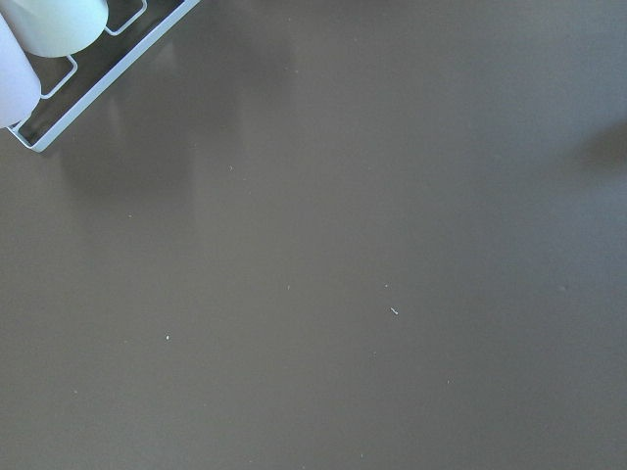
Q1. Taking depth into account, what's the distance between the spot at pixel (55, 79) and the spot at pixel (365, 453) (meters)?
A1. Just about 0.442 m.

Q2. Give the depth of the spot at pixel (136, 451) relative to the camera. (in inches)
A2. 15.8 in or so.

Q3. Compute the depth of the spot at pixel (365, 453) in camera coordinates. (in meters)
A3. It's 0.402 m away.

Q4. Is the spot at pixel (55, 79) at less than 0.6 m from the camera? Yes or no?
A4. Yes

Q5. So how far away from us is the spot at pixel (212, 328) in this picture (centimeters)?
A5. The depth is 41.0 cm.

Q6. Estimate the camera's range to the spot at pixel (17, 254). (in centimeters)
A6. The depth is 41.3 cm.

